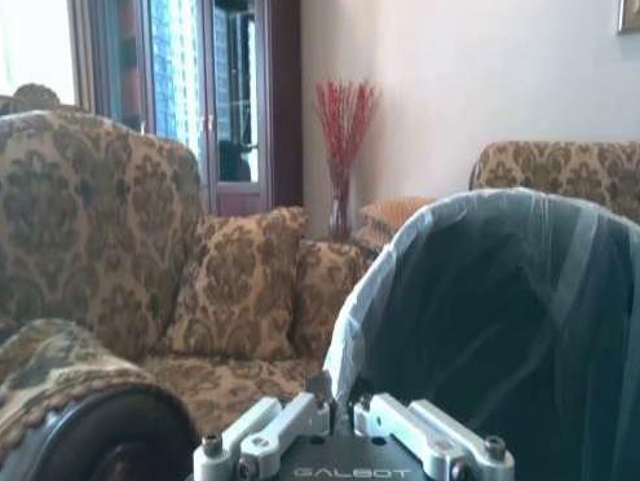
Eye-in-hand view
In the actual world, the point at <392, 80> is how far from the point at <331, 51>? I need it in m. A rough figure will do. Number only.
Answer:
0.4
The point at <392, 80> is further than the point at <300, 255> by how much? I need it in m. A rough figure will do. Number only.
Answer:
1.2
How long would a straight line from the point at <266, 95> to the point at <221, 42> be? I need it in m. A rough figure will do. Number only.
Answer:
0.4
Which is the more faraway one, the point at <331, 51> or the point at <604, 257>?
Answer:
point at <331, 51>
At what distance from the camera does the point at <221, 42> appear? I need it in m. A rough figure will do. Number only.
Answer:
2.7
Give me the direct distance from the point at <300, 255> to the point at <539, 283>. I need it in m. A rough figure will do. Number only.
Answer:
1.2
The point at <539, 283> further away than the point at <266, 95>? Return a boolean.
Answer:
False
